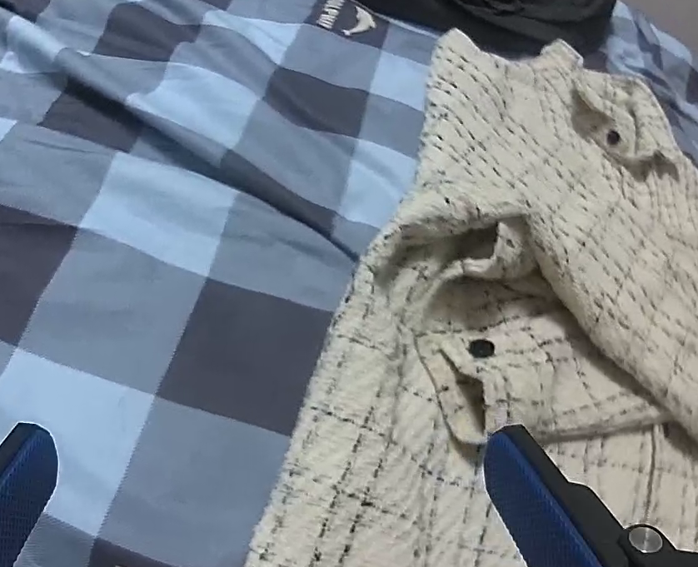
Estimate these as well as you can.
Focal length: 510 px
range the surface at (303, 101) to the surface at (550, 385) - 27.2 cm
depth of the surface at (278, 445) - 24.4 cm
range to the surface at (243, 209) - 31.0 cm
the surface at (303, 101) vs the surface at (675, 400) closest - the surface at (675, 400)
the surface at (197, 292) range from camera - 27.4 cm
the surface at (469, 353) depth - 28.3 cm
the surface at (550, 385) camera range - 28.1 cm
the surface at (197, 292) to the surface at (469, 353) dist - 15.5 cm
